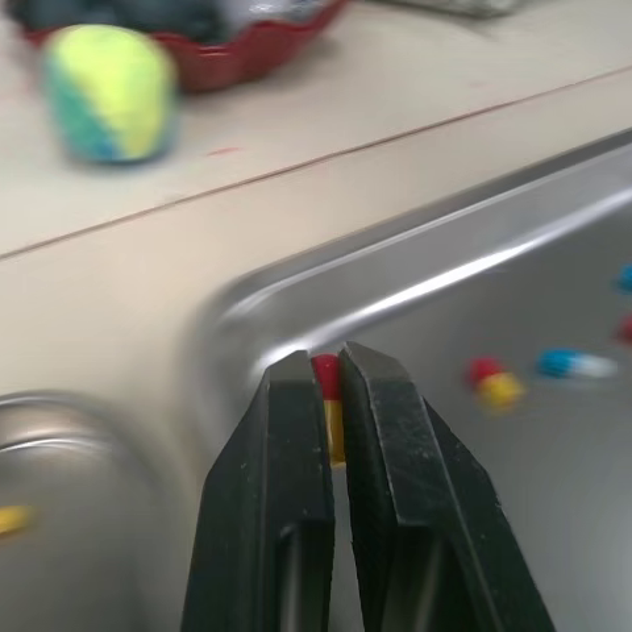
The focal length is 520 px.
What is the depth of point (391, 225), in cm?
21.9
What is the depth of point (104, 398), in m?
0.18
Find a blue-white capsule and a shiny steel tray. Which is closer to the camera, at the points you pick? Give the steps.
Blue-white capsule: at (560, 362), depth ≈ 19.3 cm
Shiny steel tray: at (500, 270), depth ≈ 22.9 cm
Compare the depths: 19.3 < 22.9
Answer: blue-white capsule
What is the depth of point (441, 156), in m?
0.29
